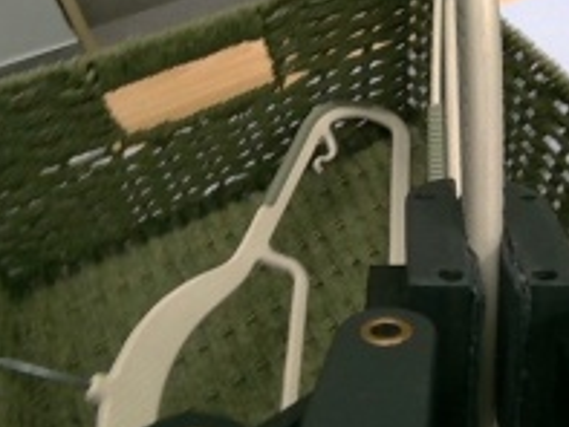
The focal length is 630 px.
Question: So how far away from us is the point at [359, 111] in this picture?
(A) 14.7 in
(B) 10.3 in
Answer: (A)

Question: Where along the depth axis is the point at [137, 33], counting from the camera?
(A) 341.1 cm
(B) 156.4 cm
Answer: (B)

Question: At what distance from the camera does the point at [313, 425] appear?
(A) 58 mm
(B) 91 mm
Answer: (A)

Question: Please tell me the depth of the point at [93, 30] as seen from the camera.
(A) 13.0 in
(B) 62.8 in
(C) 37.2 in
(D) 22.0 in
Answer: (B)

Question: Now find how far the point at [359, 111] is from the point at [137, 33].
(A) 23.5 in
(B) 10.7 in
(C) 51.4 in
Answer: (C)

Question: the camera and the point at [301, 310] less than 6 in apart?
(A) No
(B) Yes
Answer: (A)

